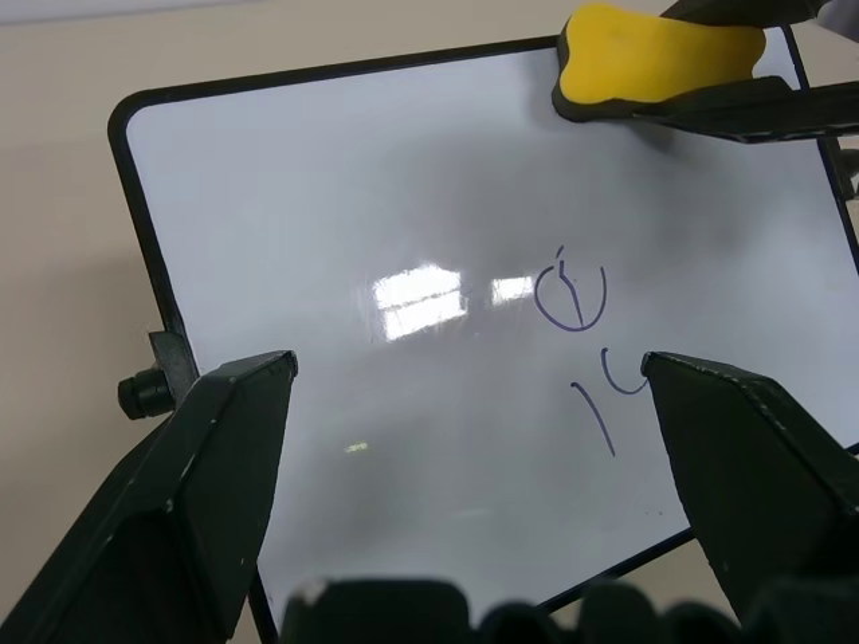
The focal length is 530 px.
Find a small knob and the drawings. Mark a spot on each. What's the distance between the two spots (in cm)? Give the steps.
Small knob: pixel (141, 392), depth ≈ 14.7 cm
Drawings: pixel (573, 293), depth ≈ 19.8 cm
Gap in the image plane ≈ 13.8 cm
Depth gap = 19.8 - 14.7 = 5.1 cm
Straight-line distance = √(gap in the image plane² + depth gap²) = √(13.8² + 5.1²) = 14.7 cm
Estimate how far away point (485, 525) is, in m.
0.181
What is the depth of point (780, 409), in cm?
7.1
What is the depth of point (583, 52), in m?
0.183
